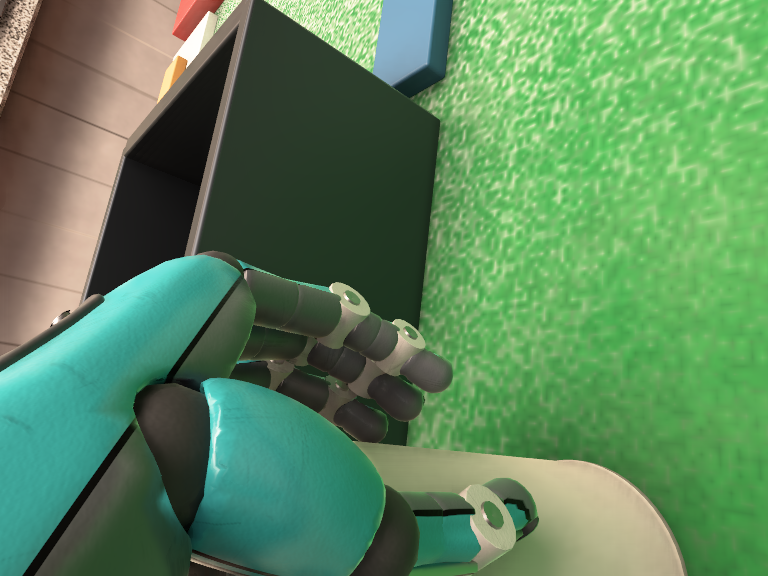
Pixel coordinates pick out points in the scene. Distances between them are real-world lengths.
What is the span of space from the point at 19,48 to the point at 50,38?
310mm

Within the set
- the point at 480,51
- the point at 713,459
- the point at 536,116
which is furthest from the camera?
the point at 480,51

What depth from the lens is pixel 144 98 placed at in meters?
1.762

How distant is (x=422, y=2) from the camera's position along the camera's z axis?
11.29 inches

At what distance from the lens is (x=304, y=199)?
8.13 inches

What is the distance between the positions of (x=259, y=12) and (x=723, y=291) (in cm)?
19.2

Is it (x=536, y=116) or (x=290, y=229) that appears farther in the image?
(x=536, y=116)

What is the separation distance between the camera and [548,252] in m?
0.198

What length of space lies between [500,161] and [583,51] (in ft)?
0.176

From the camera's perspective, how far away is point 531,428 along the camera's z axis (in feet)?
0.602

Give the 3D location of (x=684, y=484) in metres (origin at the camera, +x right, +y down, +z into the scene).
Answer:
(0.084, 0.055, 0.143)

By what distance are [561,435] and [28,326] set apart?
5.530 ft

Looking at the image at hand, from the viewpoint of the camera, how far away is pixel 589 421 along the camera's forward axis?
0.552ft

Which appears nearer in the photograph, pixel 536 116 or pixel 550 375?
pixel 550 375

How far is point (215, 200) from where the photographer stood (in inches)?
7.15

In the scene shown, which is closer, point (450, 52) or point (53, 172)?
point (450, 52)

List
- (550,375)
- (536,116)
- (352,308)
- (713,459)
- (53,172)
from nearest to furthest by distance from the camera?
(352,308), (713,459), (550,375), (536,116), (53,172)

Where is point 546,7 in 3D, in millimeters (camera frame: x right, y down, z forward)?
(74, -128, 233)

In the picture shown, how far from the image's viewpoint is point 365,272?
0.731 feet

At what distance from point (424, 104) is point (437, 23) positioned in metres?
0.042

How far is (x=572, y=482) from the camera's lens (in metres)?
0.133

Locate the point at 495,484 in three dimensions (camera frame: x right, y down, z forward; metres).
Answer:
(0.020, 0.036, 0.094)

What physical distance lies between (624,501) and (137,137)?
316 mm
